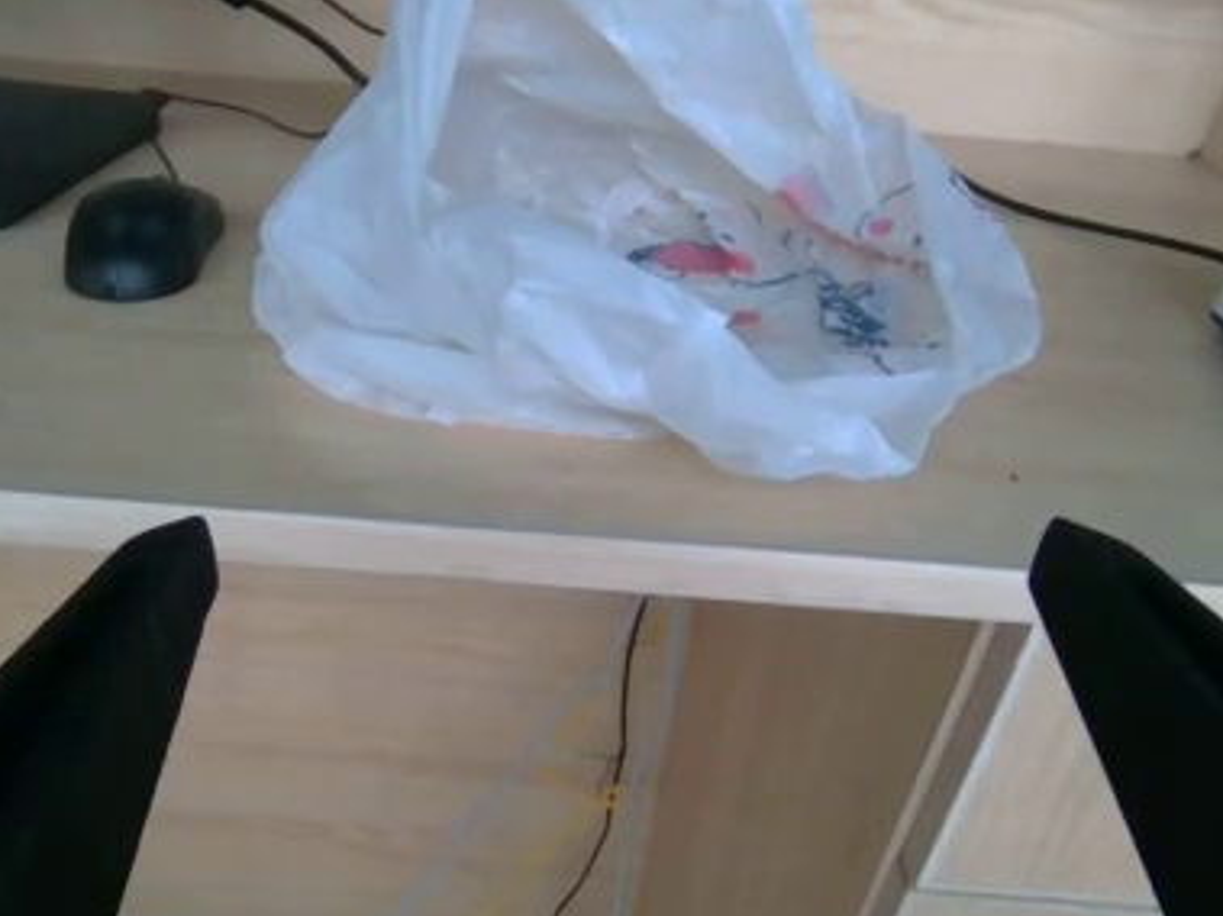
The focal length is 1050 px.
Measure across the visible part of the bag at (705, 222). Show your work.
True size ≈ 29.0 cm
Endpoints: (307, 158), (1030, 276)
Size in pixels = √((1030 − 307)² + (276 − 158)²) = 733 px
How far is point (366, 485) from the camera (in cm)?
31.3
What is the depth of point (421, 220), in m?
0.341
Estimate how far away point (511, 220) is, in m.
0.295
